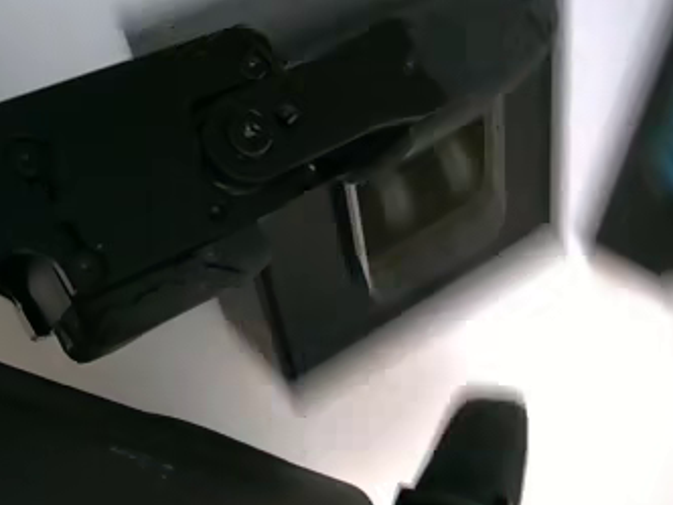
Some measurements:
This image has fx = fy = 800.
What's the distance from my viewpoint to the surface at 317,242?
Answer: Approx. 15.3cm
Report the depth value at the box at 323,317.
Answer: Approx. 16.2cm
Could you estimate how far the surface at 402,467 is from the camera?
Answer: Approx. 26.0cm
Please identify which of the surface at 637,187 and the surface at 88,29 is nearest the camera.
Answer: The surface at 88,29
